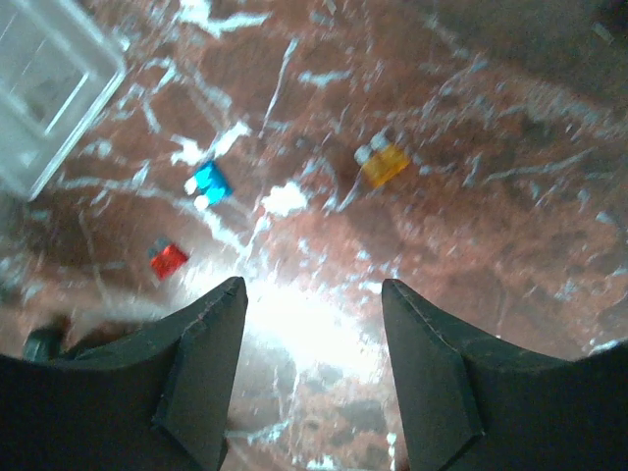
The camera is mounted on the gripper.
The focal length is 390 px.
Looking through the camera, pixel (487, 114) is about 161 millimetres away.
Measured point to point, pixel (408, 179) and the lid @ (44, 88) are 167 millimetres apart.
The estimated depth of the lid @ (44, 88) from the camera is 169 millimetres.
From the look of it, pixel (121, 52) is 176 millimetres from the camera.
Relative to the camera, pixel (353, 283) sits at a depth of 192 millimetres.
Pixel (327, 228) is at a depth of 186 millimetres.
